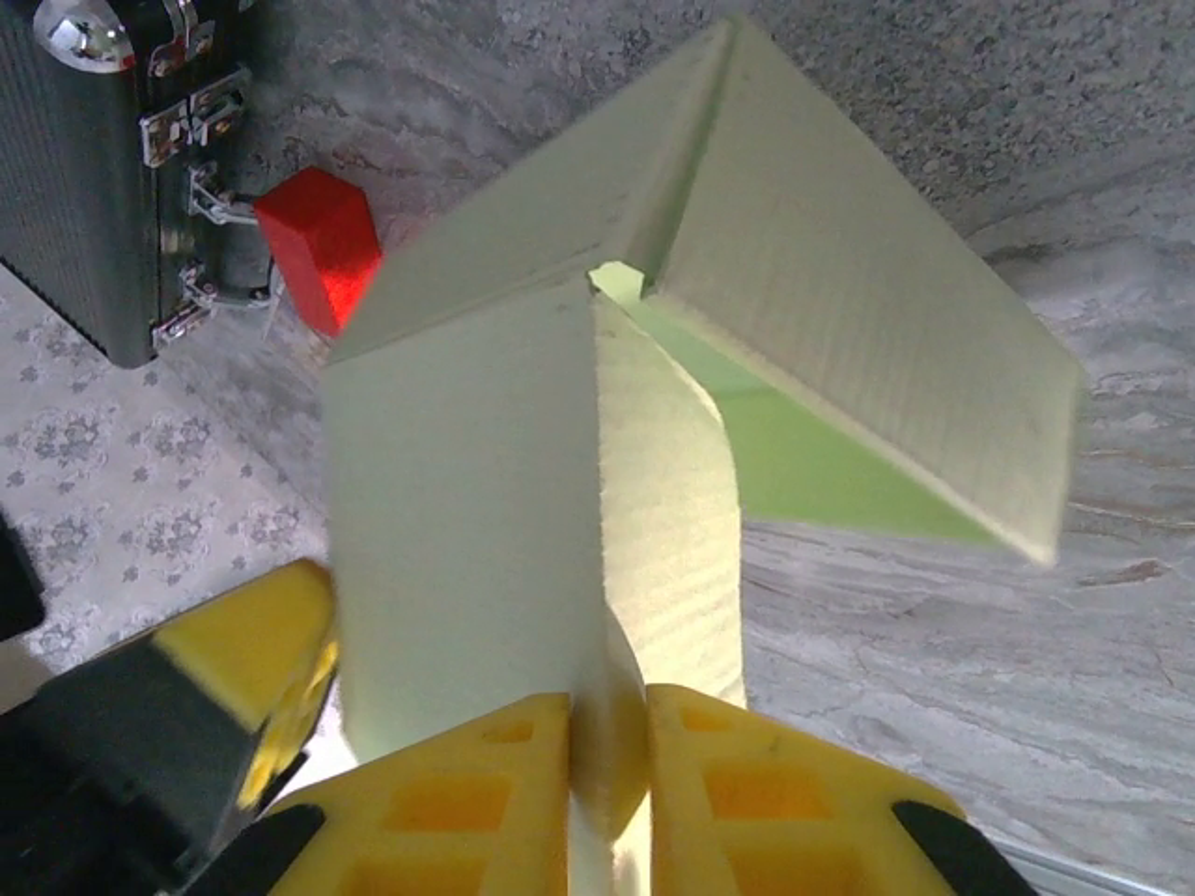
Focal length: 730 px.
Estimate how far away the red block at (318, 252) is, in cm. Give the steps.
Real span ≈ 4.0 cm
Edges: (280, 269), (374, 228)
Span in pixels = √((374 - 280)² + (269 - 228)²) = 103 px
Distance from the camera = focal length · real span / span in pixels = 730 · 4.0 / 103 = 28.3 cm
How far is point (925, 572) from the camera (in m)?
0.24
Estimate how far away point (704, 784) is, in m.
0.07
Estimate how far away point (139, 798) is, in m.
0.18
